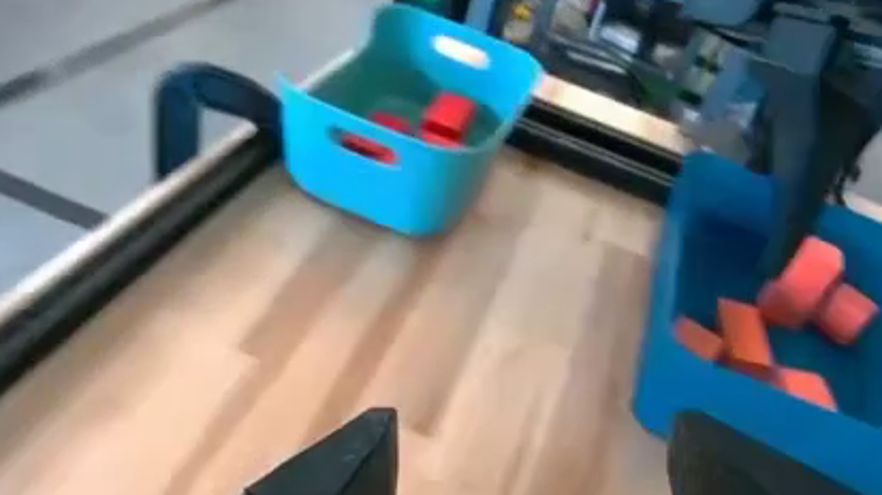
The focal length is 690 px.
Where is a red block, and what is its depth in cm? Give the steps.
Location: (846, 316)
Endpoints: (827, 333), (864, 295)
Size in the image = √((864 − 827)² + (333 − 295)²) = 53 px
Actual size ≈ 3.9 cm
Depth = focal length × actual size ÷ size in the image = 690 × 3.9 ÷ 53 = 50.8 cm
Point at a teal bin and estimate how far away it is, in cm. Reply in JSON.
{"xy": [428, 54], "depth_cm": 58.6}
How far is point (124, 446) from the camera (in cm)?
30.8
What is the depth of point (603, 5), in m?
2.728
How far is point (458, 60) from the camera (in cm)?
58.4
